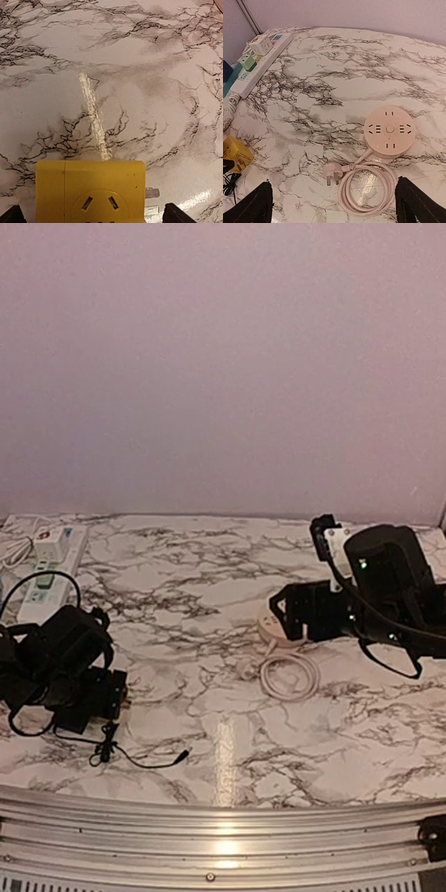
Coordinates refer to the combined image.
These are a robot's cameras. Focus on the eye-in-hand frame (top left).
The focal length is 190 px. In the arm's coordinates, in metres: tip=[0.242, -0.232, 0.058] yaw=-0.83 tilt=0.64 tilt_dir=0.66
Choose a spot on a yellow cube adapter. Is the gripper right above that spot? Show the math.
Yellow cube adapter: pixel (88, 201)
Going straight down, the gripper lands at: (93, 216)
Gap right in the picture ≈ -0.002 m
Gap up in the picture ≈ 0.011 m
Picture right, in the arm's axes = (cos(yaw), sin(yaw)) = (cos(-0.83), sin(-0.83)) = (0.675, -0.738)
Picture up, in the arm's axes = (-sin(yaw), cos(yaw)) = (0.738, 0.675)
Move = gap right × picture right + gap up × picture up = -0.002 × (0.675, -0.738) + 0.011 × (0.738, 0.675) = (0.007, 0.009) m
Target = tip + move = (0.242, -0.232) + (0.007, 0.009) = (0.249, -0.223) m
Length of the move = √(0.007² + 0.009²) = 0.011 m
Lined up (within 0.02 m)? 0.011 < 0.02, so yes
